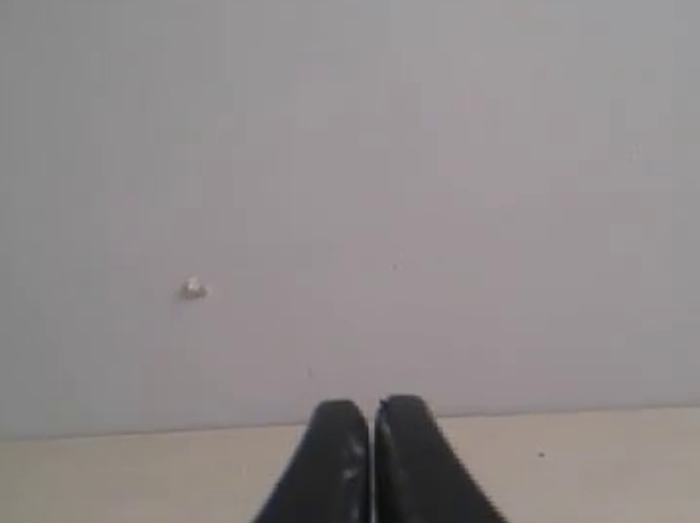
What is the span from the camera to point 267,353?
790 millimetres

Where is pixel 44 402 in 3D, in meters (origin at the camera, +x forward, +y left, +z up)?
(0.886, 0.276, -0.126)

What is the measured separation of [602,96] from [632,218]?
0.086 meters

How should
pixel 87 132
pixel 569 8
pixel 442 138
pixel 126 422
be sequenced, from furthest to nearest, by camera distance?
pixel 126 422, pixel 87 132, pixel 442 138, pixel 569 8

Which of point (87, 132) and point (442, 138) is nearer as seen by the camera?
point (442, 138)

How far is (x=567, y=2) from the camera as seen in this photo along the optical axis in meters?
0.618

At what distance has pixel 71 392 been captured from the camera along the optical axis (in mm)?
872

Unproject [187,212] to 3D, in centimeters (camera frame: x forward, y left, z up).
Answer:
(77.0, 13.0, 3.9)

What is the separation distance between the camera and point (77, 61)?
75.6 centimetres

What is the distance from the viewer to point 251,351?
2.606ft

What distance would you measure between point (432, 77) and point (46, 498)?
1.404ft

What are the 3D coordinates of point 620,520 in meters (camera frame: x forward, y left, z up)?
(0.566, -0.155, -0.148)

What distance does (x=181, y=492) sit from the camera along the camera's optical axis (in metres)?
0.711

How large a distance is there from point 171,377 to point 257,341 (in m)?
0.093

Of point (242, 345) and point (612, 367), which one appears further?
point (242, 345)

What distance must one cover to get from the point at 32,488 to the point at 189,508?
160 mm

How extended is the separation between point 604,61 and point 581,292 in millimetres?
164

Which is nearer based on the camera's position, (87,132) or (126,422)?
(87,132)

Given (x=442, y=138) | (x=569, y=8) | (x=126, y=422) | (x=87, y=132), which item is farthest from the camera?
(x=126, y=422)

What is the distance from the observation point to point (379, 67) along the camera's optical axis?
26.61 inches

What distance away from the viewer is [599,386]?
0.704 meters

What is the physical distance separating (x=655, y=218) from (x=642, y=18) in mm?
134

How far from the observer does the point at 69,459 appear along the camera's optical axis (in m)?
0.808
